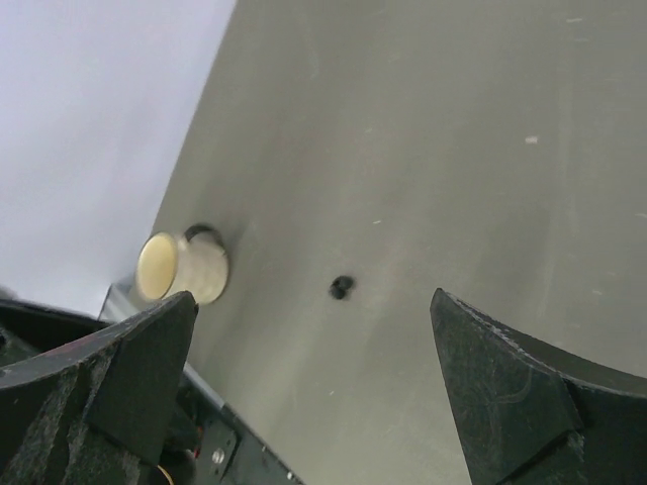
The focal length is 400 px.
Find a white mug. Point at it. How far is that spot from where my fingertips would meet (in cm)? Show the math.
Where the fingertips would meet: at (313, 299), depth ≈ 14.9 cm
White mug: at (189, 262), depth ≈ 48.2 cm
Ahead = object depth − fingertip depth = 48.2 − 14.9 = 33.3 cm
Right of the fingertips ≈ -15.9 cm
Down from the fingertips ≈ 0.0 cm
Total distance = √(ahead² + right² + down²) = √(33.3² + (-15.9)² + 0.0²) = 36.9 cm
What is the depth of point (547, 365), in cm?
8.2
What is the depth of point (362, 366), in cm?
40.0
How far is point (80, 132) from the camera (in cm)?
58.7
